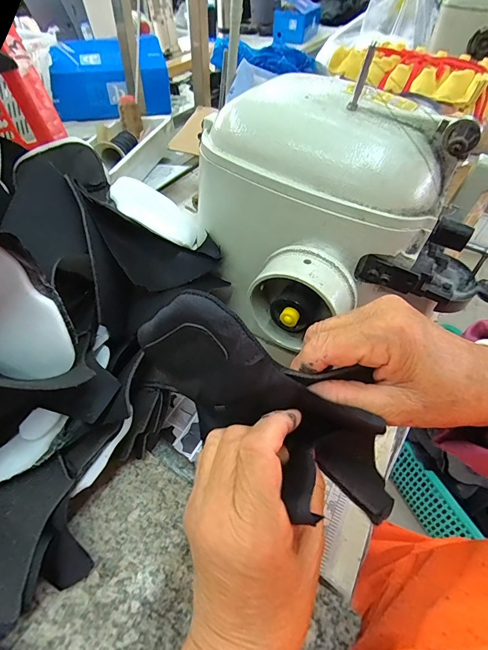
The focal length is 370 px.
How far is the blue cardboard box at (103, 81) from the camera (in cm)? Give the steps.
Edges: (50, 78), (169, 78)
True size ~ 28.0 cm
Size in the image = 169 - 50 = 119 px
Distance = focal length * true size / size in the image = 370 * 28.0 / 119 = 87.1 cm
